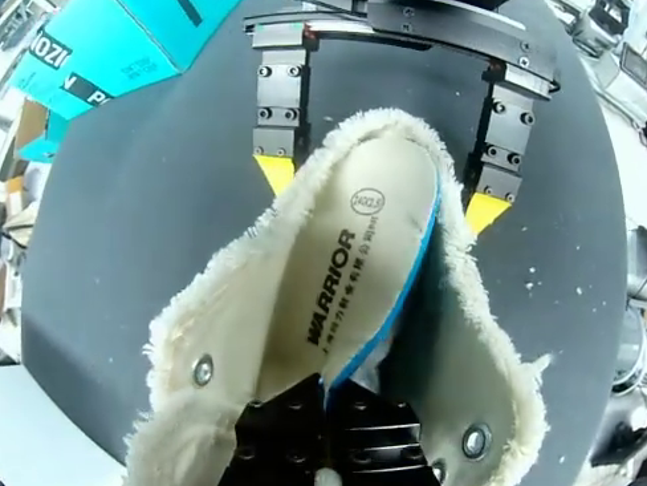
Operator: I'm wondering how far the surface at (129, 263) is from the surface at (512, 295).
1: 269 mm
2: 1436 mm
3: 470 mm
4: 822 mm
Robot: 1
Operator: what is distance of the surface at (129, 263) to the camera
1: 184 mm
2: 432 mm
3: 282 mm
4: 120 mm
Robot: 1
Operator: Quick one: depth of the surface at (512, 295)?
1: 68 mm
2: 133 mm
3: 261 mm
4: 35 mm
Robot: 2
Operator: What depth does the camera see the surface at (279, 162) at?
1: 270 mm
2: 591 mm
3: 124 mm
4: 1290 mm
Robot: 3
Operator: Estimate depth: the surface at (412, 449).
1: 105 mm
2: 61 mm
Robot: 2
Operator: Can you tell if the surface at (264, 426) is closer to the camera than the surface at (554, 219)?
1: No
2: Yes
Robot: 2
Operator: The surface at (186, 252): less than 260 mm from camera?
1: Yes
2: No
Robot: 1
